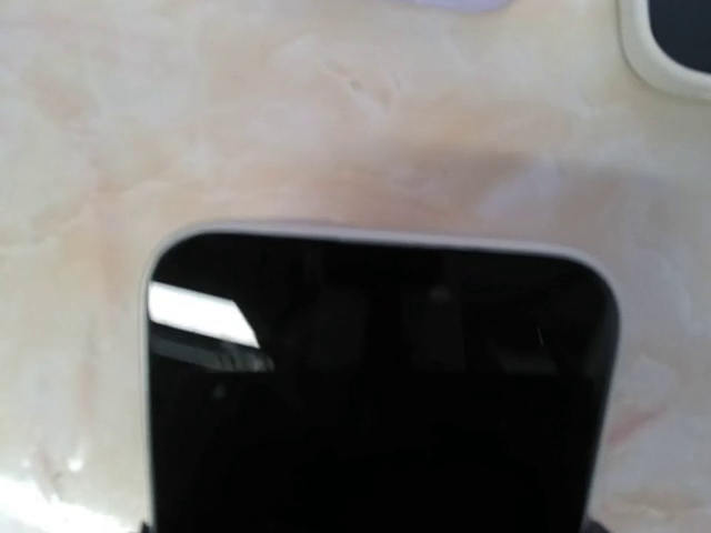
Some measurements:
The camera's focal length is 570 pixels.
Q: depth from camera for point (x=66, y=272)
Reply in plain English.
A: About 13.3 cm.
Q: Let me check the distance from point (x=701, y=210) to point (x=66, y=272). Reply in plain English.
A: Looks like 16.2 cm.
Q: Guess how far point (x=141, y=77) is from the lens. Reply in plain English.
A: That's 13.8 cm.
Q: What is the Euclidean distance between point (x=173, y=172) and point (x=361, y=23)? Reply in plain English.
A: Around 6.1 cm, point to point.
Q: i need the depth for point (x=173, y=172)
Reply in plain English.
A: It's 13.5 cm away.
Q: Looking at this photo, what's the depth of point (x=361, y=23)? Reply in plain English.
A: Around 13.8 cm.
Q: Say the depth of point (x=507, y=108). Reply in plain English.
A: Maybe 13.5 cm.
